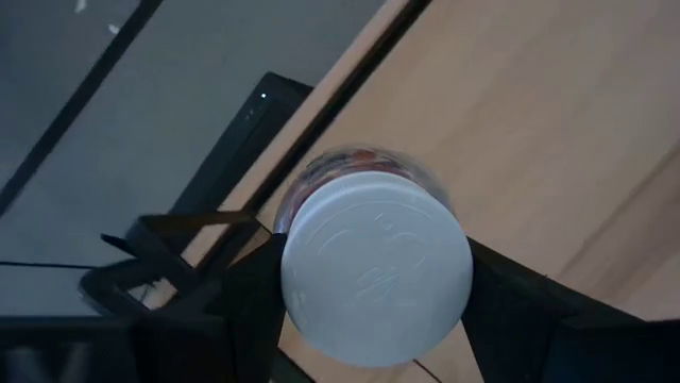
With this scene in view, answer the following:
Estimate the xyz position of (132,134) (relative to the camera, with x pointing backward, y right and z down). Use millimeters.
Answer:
(-1251, -769, -220)

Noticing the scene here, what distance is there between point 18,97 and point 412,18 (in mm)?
1696

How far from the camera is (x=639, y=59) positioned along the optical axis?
0.23 metres

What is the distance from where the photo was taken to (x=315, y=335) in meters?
0.09

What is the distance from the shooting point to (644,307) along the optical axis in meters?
0.27

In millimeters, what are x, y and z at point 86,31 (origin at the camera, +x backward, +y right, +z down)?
(-1288, -967, -617)

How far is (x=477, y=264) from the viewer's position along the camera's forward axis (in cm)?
8.8

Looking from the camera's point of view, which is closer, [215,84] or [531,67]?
[531,67]

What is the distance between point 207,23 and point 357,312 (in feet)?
4.57

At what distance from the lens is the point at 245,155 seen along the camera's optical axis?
64.4 centimetres

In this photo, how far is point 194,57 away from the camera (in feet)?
4.03

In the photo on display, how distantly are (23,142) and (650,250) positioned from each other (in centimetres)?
181.6

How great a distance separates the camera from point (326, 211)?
0.09m

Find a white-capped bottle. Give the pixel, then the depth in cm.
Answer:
(374, 267), 8.7 cm

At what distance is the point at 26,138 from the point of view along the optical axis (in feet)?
4.29

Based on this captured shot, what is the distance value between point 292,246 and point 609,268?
29.9cm

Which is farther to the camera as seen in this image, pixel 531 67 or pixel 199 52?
pixel 199 52

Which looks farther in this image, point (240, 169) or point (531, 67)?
point (240, 169)
